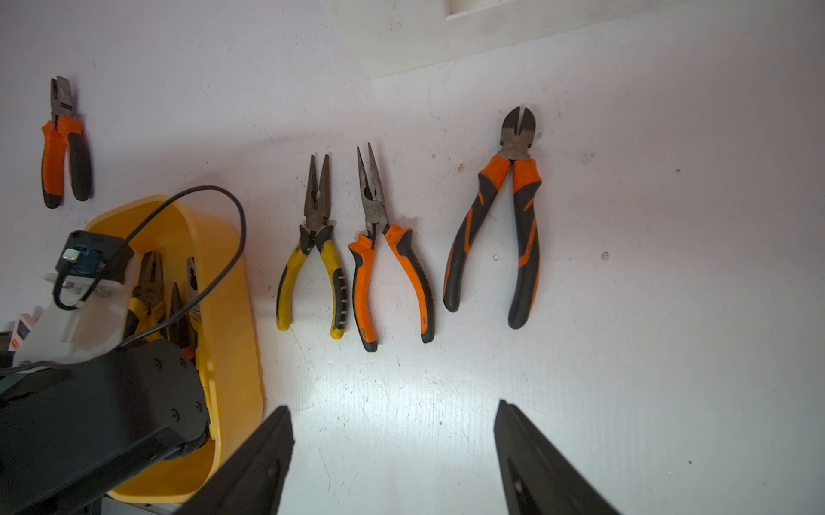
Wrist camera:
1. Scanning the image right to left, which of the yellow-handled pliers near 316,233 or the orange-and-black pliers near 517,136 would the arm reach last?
the yellow-handled pliers
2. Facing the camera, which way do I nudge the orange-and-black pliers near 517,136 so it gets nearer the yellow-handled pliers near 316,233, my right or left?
right
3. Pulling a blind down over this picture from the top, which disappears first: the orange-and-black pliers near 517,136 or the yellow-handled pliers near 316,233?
the orange-and-black pliers
